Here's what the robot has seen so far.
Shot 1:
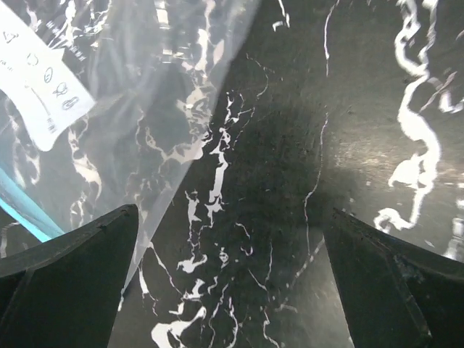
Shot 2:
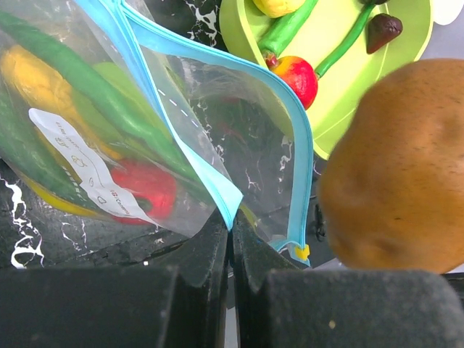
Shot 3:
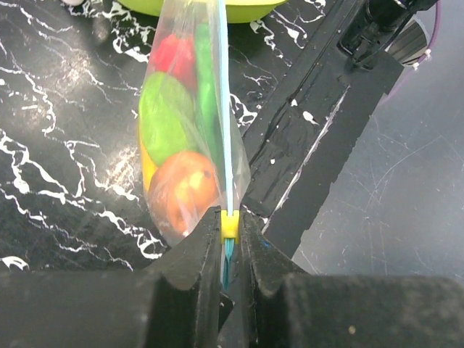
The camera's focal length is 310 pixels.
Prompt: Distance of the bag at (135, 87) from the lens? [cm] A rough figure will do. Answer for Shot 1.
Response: 22

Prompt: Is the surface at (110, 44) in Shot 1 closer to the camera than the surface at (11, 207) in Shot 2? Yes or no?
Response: Yes

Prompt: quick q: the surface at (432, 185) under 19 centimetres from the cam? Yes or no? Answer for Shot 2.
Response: Yes

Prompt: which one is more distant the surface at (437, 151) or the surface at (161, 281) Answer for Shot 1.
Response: surface at (161, 281)

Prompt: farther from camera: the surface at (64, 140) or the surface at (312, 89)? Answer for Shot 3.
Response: surface at (312, 89)

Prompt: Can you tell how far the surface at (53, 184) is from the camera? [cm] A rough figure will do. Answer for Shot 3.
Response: 38

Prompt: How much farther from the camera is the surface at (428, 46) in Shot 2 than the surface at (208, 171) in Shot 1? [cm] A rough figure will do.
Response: 46

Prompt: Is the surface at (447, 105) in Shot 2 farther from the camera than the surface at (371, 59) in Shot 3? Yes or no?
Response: No

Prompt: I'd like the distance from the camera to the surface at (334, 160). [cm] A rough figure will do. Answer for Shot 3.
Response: 47

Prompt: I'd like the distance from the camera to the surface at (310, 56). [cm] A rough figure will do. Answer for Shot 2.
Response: 47

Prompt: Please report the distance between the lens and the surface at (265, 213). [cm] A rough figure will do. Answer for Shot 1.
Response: 20

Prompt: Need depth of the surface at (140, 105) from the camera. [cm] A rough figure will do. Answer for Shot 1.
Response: 22

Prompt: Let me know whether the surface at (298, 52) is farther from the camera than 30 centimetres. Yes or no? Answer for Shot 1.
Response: No

